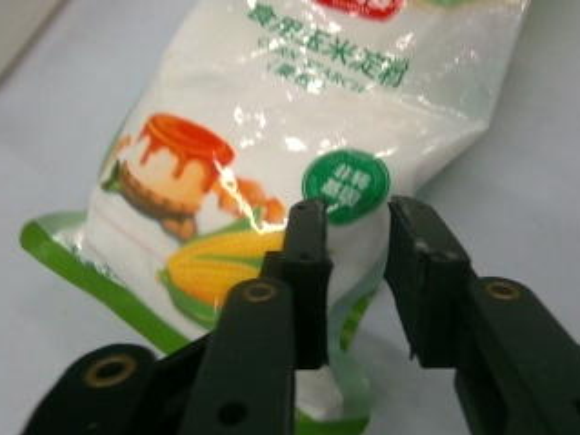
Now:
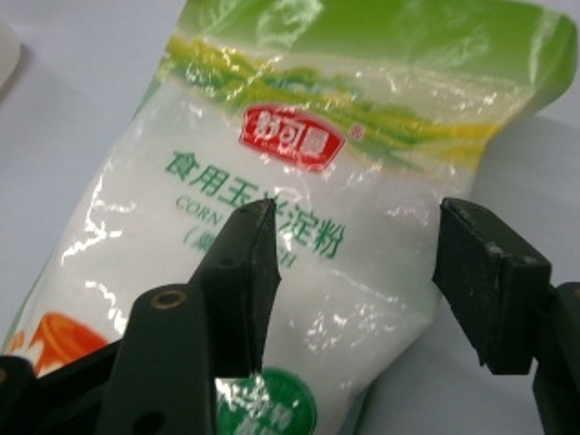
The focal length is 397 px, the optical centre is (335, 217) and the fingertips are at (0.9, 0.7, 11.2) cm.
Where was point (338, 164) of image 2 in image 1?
[403, 13]
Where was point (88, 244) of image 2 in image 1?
[184, 69]
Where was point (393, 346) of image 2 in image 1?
[454, 142]
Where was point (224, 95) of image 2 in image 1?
out of view
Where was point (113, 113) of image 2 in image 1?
out of view
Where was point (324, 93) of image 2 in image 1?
out of view
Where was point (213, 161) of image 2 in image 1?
[289, 13]
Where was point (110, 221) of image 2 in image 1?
[202, 51]
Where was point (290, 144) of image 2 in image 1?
[358, 1]
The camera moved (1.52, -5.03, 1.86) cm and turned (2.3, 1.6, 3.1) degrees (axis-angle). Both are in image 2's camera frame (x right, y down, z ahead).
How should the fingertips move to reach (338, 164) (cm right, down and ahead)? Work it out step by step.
Same point in image 1: (403, 13)
Lens distortion: small
With the camera's turn undone = (403, 13) rotated by (-2.3, -1.6, -3.1) degrees = (380, 31)
Shift in y = 31 - 164 = -133 px
Pixels from centre = 31 - 217 = -186 px
Depth = (focal length * move down - pixels from centre * move ahead) / shift = (397 * (-5.03) - (-186) * 1.86) / (-133) = (-1996.91 - (-345.96)) / (-133) = -1650.95 / (-133) = 12.4 cm
Right of the camera = (x - centre x) * depth / focal length = (338 - 335) * 12.4 / 397 = 0.1 cm
Down from the camera = (y - centre y) * depth / focal length = (164 - 217) * 12.4 / 397 = -1.7 cm
Offset = (right, down, depth) - fingertips = (0.1, -1.7, 12.4) - (0.9, 0.7, 11.2) = (-0.8, -2.4, 1.2) cm
Would the fingertips close on that exact spot? no
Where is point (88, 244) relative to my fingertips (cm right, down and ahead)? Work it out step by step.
Same point in image 1: (184, 69)
Lens distortion: small
With the camera's turn undone = (184, 69) rotated by (-2.3, -1.6, -3.1) degrees = (166, 94)
Shift in y = 94 - 244 = -150 px
Pixels from centre = 94 - 217 = -123 px
Depth = (focal length * move down - pixels from centre * move ahead) / shift = (397 * (-5.03) - (-123) * 1.86) / (-150) = (-1996.91 - (-228.78)) / (-150) = -1768.13 / (-150) = 11.8 cm
Right of the camera = (x - centre x) * depth / focal length = (88 - 335) * 11.8 / 397 = -7.3 cm
Down from the camera = (y - centre y) * depth / focal length = (244 - 217) * 11.8 / 397 = 0.8 cm
Offset = (right, down, depth) - fingertips = (-7.3, 0.8, 11.8) - (0.9, 0.7, 11.2) = (-8.2, 0.1, 0.6) cm
Would the fingertips close on that exact spot? no
